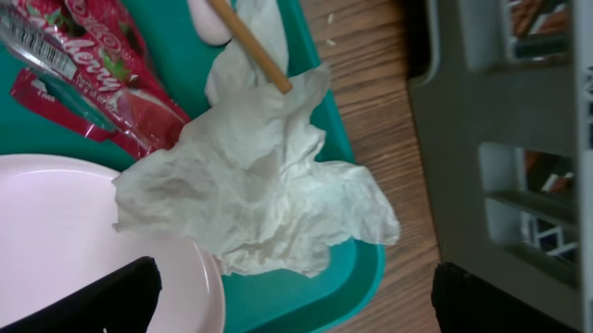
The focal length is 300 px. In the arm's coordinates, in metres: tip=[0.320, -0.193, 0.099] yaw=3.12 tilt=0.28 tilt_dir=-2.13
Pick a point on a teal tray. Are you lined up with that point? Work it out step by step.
Teal tray: at (281, 301)
Going straight down, the gripper lands at: (276, 200)
Error right in the image ≈ 0.005 m
Error up in the image ≈ -0.087 m
Image right, in the arm's axes = (cos(yaw), sin(yaw)) = (cos(3.12), sin(3.12)) = (-1.000, 0.022)
Image up, in the arm's axes = (-sin(yaw), cos(yaw)) = (-0.022, -1.000)
Move = error right * image right + error up * image up = 0.005 * (-1.000, 0.022) + (-0.087) * (-0.022, -1.000) = (-0.003, 0.087) m
Goal = tip + move = (0.320, -0.193) + (-0.003, 0.087) = (0.317, -0.106) m
Distance to move = sqrt((-0.003)^2 + 0.087^2) = 0.087 m
Lined up (within 0.02 m)? 0.087 >= 0.02, so no
